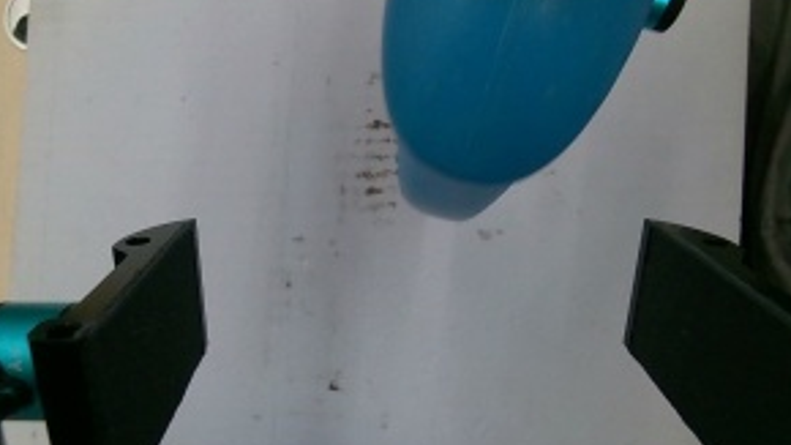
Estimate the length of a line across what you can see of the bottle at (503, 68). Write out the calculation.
True size ≈ 4.7 cm
Opposite edges: (383, 68), (620, 68)
Apparent size = 620 - 383 = 237 px
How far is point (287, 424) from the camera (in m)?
0.408
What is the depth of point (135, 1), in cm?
42.9
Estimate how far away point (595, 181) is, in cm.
39.2
